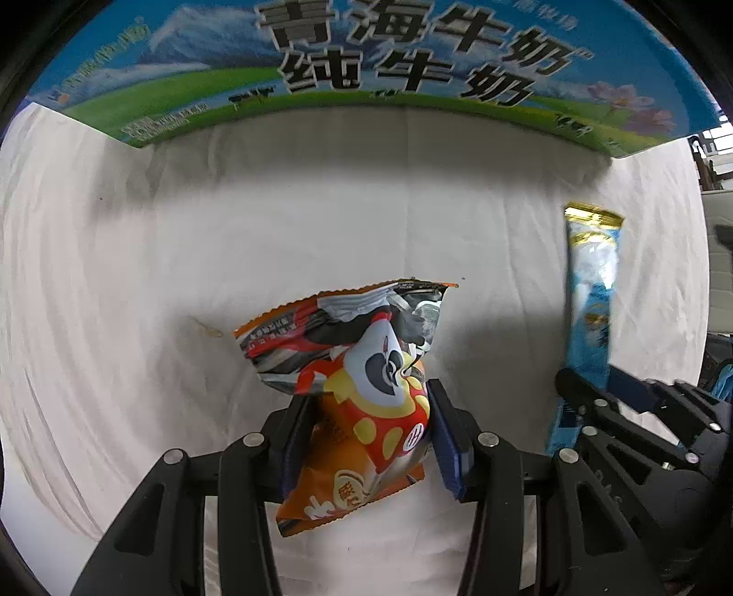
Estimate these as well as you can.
Prompt: Distance, the sachet at (591, 293) to the orange snack packet at (366, 366)?
Response: 5.0 inches

Prompt: Does pixel (155, 321) sit beyond the 8 inches mark from the camera? True or false?
Response: false

Prompt: Which is more close to camera, the white cloth at (137, 274) or the orange snack packet at (366, 366)?
Response: the orange snack packet

Prompt: How far away does pixel (373, 146) sit from the point where this was shot?
Response: 4.4 inches

Prompt: Pixel (354, 365) nearer to the lens than pixel (169, 146)? True or false?
Response: true

